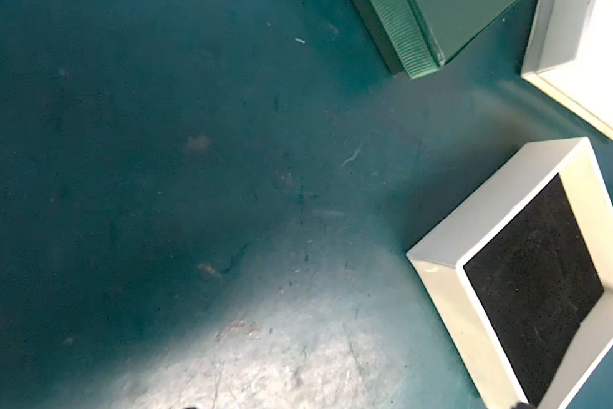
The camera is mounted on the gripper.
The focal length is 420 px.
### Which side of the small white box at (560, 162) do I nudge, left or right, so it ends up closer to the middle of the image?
right

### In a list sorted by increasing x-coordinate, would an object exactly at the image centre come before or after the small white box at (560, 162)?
before

